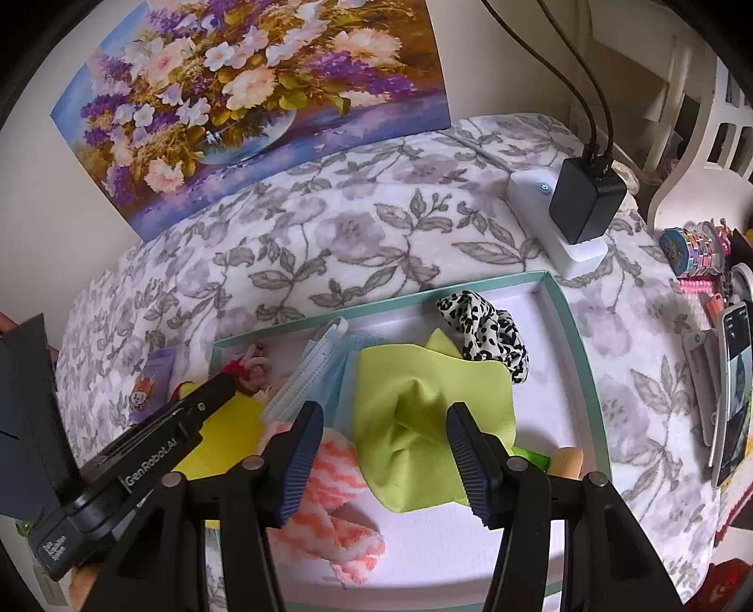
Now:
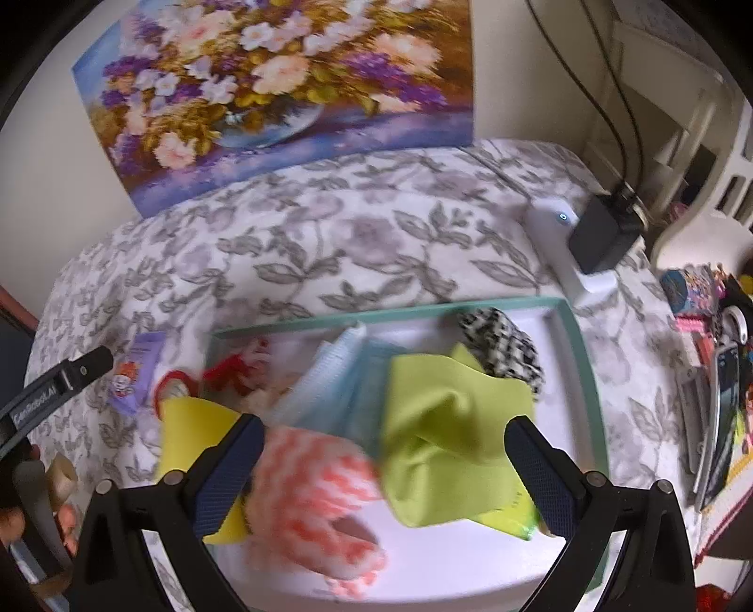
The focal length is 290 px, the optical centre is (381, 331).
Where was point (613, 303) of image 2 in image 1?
[607, 270]
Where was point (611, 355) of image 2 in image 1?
[608, 325]
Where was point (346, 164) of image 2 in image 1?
[328, 163]
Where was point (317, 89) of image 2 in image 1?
[287, 96]
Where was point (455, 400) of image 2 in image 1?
[419, 387]
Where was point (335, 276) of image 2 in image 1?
[323, 275]
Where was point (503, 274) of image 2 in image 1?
[486, 253]
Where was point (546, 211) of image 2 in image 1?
[526, 183]
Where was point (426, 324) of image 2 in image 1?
[407, 313]
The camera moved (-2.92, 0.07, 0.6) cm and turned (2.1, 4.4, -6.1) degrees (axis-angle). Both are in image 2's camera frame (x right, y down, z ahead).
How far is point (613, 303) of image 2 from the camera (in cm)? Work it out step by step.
In image 1: (607, 270)
Lens distortion: too large to triangulate
Depth by eye ≈ 22.1 cm
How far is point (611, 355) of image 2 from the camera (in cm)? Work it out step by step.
In image 1: (608, 325)
Lens distortion: too large to triangulate
Depth by eye ≈ 20.1 cm
